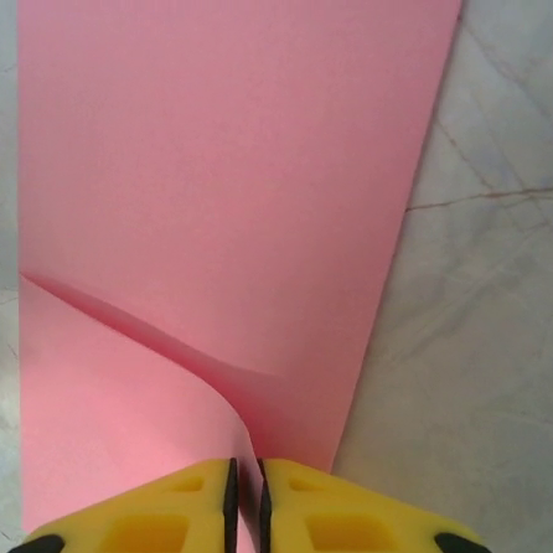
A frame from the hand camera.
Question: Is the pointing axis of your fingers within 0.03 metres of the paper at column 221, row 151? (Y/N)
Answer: N

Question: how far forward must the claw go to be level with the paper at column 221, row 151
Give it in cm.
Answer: 2.6 centimetres

